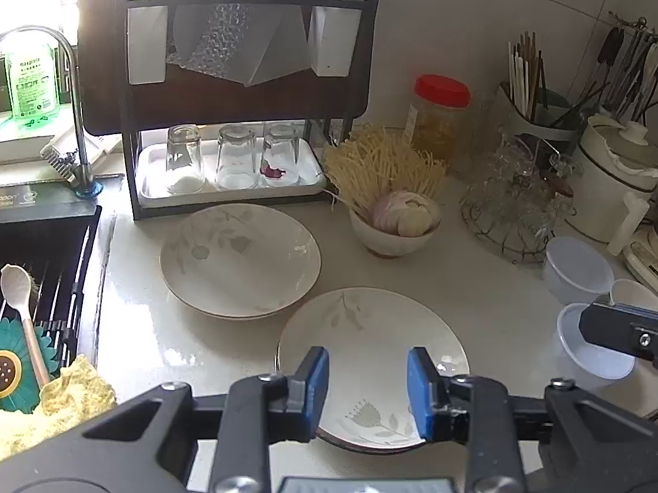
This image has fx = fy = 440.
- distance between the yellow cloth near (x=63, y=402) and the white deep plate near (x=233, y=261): 10.4 inches
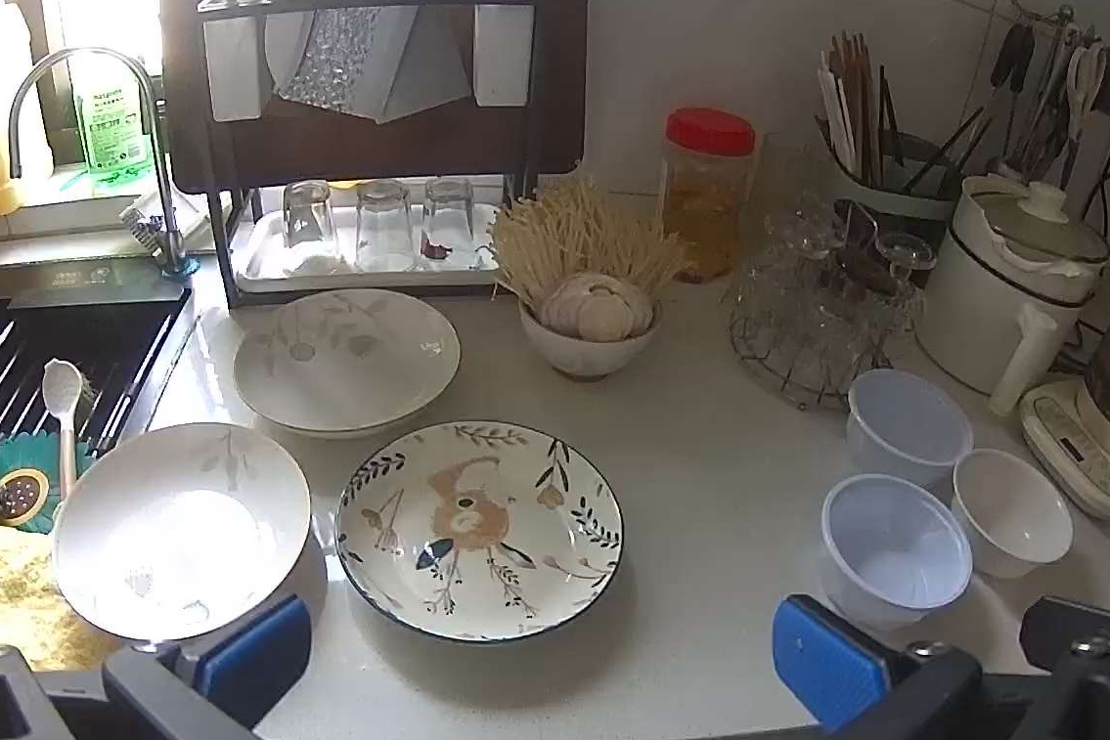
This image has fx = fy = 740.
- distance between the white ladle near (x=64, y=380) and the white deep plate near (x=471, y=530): 18.8 inches
